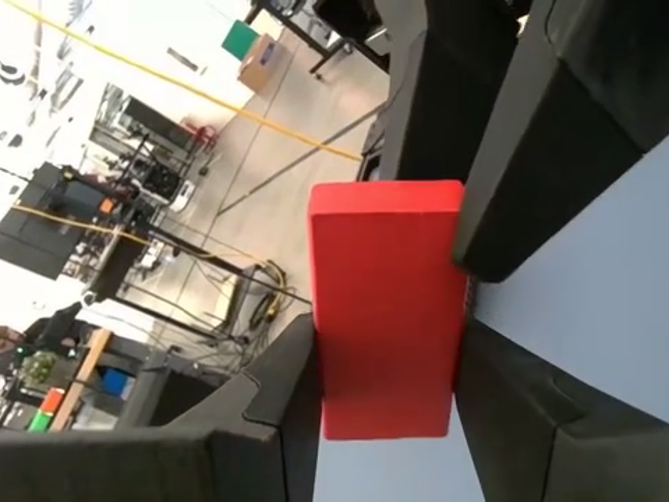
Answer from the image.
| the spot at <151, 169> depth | 16 ft |
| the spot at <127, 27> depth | 15 ft |
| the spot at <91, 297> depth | 8 ft |
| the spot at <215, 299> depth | 12 ft |
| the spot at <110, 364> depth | 8 ft |
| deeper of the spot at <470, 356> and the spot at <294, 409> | The spot at <470, 356> |
